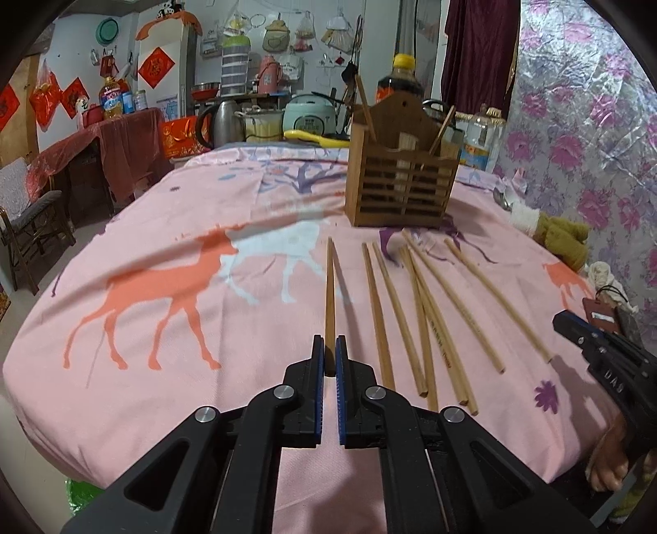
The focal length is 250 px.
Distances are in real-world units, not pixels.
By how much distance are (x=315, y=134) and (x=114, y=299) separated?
0.871 meters

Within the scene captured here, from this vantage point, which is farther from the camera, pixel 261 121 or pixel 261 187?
pixel 261 121

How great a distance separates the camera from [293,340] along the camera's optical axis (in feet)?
0.633

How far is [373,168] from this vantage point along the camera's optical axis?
0.952 feet

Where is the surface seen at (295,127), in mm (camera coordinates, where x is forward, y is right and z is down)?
(828, -130, -577)

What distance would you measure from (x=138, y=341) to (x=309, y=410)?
0.184m

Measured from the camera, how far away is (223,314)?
0.203 m

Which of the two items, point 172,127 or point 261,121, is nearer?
point 261,121

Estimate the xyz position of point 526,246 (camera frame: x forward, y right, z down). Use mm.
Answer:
(350, 352, -59)

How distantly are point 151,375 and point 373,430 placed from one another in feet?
0.568

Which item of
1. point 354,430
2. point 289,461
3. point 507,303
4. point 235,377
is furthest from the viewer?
point 507,303

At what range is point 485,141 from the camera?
0.721m

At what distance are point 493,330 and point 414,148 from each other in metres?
0.234

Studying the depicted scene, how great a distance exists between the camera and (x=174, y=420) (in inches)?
4.97

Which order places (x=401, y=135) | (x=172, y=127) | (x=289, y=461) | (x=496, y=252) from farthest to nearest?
(x=172, y=127) > (x=496, y=252) > (x=401, y=135) > (x=289, y=461)

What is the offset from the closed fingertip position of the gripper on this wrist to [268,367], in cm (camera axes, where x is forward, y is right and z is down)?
(4.0, -4.4, 2.9)

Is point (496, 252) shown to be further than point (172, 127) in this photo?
No

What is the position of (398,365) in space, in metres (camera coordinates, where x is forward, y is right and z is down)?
(0.183, 0.053, 0.066)

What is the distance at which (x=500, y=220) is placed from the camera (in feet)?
1.305

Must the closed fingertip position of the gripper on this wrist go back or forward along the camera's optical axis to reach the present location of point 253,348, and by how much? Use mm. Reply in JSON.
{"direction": "forward", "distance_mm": 51}

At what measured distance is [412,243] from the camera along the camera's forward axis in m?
0.312

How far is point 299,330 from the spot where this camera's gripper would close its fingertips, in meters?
0.074

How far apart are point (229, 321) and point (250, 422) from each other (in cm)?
15.2

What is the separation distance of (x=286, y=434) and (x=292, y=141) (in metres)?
0.933

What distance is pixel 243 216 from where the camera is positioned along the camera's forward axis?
331mm

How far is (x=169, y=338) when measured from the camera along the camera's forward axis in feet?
0.577

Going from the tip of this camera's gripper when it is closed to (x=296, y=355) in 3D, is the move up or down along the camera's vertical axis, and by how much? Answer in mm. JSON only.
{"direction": "down", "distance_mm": 22}
